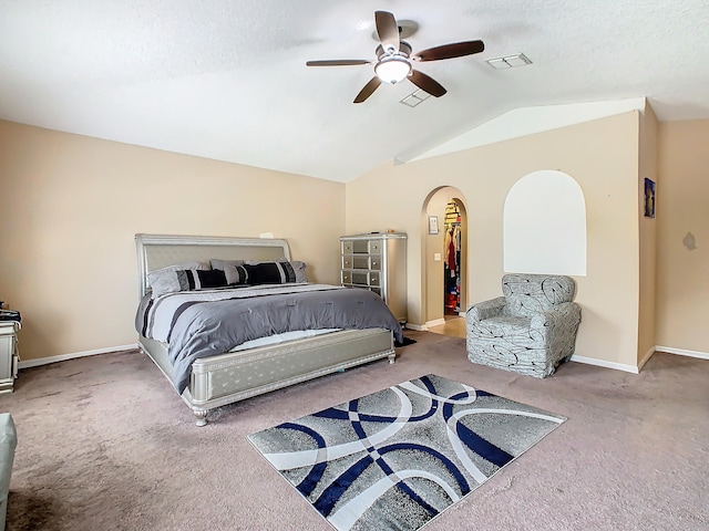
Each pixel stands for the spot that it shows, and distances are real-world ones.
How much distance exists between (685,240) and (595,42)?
10.0ft

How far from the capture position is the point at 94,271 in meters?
4.26

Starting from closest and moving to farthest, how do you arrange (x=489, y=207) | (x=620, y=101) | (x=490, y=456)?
(x=490, y=456), (x=620, y=101), (x=489, y=207)

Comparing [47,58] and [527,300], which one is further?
[527,300]

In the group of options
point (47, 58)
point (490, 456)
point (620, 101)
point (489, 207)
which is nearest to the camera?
point (490, 456)

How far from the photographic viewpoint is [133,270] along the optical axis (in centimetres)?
452

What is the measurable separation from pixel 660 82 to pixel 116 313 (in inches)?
257

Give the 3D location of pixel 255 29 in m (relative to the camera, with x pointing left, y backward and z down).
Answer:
(0.75, -2.66, -1.79)

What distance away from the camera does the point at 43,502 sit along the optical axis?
180cm

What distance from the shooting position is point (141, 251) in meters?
4.49

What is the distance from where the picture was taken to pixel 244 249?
17.6 feet

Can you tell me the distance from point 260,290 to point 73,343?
230 centimetres

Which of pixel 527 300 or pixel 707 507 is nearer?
pixel 707 507

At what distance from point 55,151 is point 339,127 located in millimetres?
3297

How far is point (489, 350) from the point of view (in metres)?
3.89

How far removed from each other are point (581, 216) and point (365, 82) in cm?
288

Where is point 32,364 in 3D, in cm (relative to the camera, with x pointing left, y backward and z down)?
(356, -388, 110)

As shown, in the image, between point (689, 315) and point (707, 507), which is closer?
point (707, 507)

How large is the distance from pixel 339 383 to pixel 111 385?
219 centimetres

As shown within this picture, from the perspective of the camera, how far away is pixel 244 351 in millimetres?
2887

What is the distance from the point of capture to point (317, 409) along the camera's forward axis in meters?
2.85

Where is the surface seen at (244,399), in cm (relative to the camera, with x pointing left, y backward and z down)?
(95, -303, 116)

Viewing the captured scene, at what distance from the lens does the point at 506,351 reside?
147 inches
